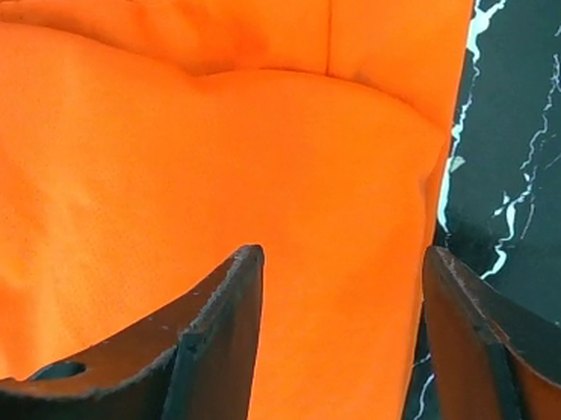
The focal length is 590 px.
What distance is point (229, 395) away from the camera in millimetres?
111

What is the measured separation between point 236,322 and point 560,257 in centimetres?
18.1

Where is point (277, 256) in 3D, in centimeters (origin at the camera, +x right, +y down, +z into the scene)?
(-0.1, 1.5, 20.1)

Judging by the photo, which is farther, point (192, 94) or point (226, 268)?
point (192, 94)

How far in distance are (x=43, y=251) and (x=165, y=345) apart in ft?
0.393

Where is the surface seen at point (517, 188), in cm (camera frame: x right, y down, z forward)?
(10.2, -0.9, 24.5)

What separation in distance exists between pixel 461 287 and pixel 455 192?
0.139 m

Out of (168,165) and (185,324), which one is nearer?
(185,324)

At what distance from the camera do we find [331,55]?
219mm

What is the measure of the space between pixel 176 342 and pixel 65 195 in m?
0.116

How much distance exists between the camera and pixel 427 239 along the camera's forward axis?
217mm

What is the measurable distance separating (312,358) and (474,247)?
0.284ft

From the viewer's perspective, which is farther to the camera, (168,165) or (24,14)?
(24,14)

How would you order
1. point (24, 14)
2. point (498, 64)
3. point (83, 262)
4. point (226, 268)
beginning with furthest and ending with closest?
1. point (498, 64)
2. point (24, 14)
3. point (83, 262)
4. point (226, 268)

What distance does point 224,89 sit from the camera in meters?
0.197

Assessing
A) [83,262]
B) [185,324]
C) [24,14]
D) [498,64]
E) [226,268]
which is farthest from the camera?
[498,64]

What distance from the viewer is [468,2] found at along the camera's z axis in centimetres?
22.4

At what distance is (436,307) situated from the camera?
13.2 cm

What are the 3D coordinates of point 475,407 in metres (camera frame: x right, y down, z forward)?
(0.031, 0.031, 0.092)

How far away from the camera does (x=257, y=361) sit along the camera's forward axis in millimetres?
204

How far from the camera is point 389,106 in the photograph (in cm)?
20.9

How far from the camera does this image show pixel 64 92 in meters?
0.192
